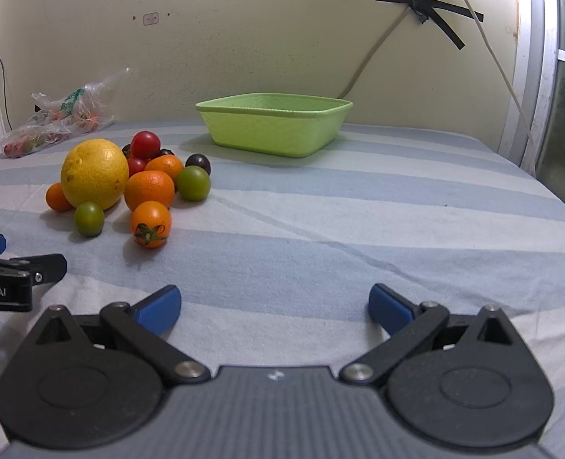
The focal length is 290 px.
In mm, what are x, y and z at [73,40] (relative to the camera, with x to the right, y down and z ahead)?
(-456, -413, 393)

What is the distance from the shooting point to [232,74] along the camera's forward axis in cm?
46.3

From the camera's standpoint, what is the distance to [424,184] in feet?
0.88

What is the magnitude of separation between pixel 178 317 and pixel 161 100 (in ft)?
1.66

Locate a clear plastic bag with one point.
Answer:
(56, 121)

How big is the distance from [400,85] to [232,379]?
1.804ft

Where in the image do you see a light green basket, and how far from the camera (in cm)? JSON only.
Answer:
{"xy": [275, 124], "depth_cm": 27.3}

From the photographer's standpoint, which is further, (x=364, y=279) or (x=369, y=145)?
(x=369, y=145)

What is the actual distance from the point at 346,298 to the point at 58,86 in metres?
0.74

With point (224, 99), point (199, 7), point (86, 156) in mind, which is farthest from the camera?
point (199, 7)

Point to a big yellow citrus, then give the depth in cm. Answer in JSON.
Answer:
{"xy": [94, 173], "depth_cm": 18.8}

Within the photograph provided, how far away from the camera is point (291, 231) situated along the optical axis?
0.653 feet

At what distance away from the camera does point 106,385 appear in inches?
1.79

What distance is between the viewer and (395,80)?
0.45m

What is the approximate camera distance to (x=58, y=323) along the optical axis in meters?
0.07

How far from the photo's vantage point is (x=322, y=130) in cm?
30.1

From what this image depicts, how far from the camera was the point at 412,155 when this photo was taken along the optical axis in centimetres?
33.9

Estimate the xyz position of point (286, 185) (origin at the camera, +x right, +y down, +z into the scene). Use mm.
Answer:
(4, -40, 256)

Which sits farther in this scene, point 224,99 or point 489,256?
point 224,99

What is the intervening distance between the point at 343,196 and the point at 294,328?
0.14 m
